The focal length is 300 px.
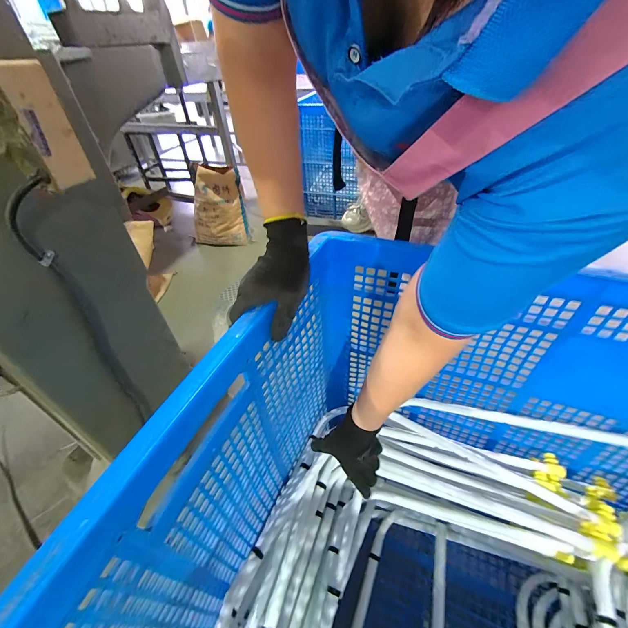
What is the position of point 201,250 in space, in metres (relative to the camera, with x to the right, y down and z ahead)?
(-0.738, -0.415, 1.989)

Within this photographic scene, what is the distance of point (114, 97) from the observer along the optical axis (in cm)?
44.8

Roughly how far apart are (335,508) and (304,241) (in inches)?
18.86

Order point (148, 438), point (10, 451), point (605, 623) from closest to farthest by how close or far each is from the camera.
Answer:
1. point (148, 438)
2. point (605, 623)
3. point (10, 451)

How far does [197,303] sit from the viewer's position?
1881 mm

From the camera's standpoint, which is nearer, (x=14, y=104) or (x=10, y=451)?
(x=14, y=104)

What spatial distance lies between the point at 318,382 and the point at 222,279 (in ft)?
5.24

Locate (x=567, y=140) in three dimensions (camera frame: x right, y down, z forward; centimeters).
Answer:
(11.8, -8.1, 14.0)

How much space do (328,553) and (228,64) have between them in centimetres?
67.5

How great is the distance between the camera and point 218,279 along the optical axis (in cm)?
201.5

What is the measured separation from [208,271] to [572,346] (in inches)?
75.34

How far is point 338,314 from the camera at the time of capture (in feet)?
1.80

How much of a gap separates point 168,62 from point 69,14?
159 mm

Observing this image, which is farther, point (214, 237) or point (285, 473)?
point (214, 237)

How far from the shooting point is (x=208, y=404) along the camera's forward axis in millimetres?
282

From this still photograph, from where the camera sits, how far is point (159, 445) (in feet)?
0.77

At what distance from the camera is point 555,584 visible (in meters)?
0.53

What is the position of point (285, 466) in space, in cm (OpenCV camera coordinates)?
(-5.2, 27.9, 55.2)

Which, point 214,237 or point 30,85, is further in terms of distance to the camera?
point 214,237

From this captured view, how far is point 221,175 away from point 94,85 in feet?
4.23

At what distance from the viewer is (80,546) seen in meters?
0.19

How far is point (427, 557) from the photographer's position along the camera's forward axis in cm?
59.2

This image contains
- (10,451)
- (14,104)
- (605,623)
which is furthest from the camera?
(10,451)
